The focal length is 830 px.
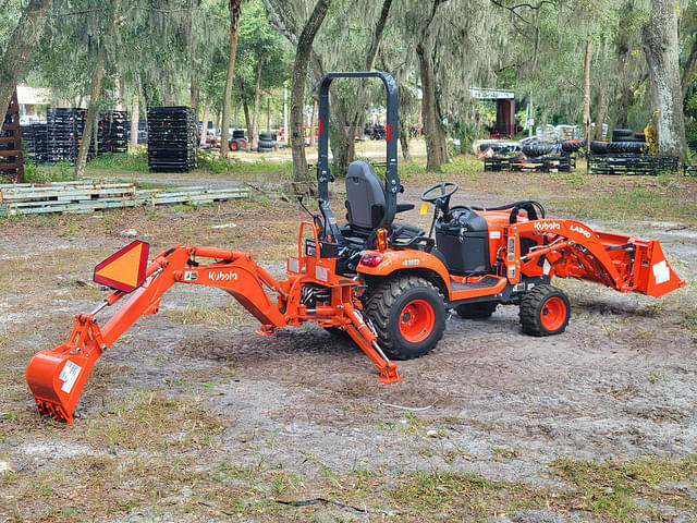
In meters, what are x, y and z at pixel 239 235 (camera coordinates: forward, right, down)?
(13.90, -1.83, -0.43)

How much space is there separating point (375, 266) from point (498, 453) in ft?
7.03

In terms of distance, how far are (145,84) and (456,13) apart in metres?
12.5

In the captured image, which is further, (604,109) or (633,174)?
(604,109)

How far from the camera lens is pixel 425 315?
275 inches

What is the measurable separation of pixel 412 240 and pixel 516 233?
1.13 m

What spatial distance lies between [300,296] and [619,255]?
3523 mm

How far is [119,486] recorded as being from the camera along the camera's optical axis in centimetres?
443

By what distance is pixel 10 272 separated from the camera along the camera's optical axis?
34.9 feet

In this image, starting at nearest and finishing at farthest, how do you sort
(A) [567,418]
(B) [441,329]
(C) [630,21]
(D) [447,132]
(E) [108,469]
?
(E) [108,469] → (A) [567,418] → (B) [441,329] → (C) [630,21] → (D) [447,132]

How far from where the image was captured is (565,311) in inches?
307

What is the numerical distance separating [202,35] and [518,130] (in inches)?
1801

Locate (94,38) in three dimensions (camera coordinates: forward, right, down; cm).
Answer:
(2242, -688, -602)

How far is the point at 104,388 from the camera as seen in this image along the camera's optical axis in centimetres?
605

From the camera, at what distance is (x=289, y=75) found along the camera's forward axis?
47.2 metres

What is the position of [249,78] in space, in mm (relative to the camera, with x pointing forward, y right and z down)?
(48875, -5811, -10754)

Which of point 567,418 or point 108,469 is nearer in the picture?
point 108,469

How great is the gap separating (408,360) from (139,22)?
17866 mm

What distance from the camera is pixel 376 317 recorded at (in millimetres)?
6652

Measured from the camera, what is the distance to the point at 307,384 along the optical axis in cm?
623

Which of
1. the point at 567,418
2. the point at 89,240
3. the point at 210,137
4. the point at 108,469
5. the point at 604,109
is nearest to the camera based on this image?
the point at 108,469

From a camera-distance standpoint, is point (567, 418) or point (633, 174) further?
point (633, 174)

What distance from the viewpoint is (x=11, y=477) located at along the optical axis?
4.53 meters
